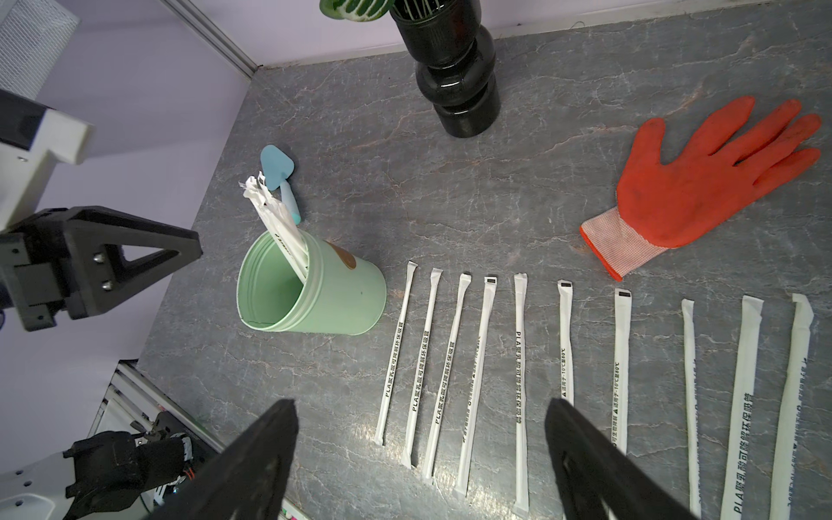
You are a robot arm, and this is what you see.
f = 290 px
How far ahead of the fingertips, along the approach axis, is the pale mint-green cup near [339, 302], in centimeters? Around 21.1 cm forward.
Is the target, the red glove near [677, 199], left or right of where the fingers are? From what I can see, right.
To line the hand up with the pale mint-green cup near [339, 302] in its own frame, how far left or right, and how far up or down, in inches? Go 3.6 in left and 4.2 in down.
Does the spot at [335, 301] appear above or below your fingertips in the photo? In the photo, the spot at [335, 301] is above the fingertips.
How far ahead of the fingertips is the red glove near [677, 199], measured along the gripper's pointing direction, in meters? Around 0.232 m forward.
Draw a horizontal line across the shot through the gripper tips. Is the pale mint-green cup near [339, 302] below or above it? The pale mint-green cup near [339, 302] appears above the gripper tips in the shot.
